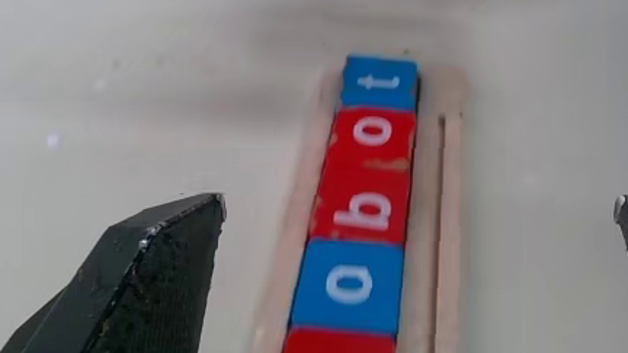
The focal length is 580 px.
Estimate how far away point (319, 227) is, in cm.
18.7
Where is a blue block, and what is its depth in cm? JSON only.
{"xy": [348, 291], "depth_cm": 17.2}
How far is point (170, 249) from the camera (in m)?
0.08
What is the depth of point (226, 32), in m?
0.27
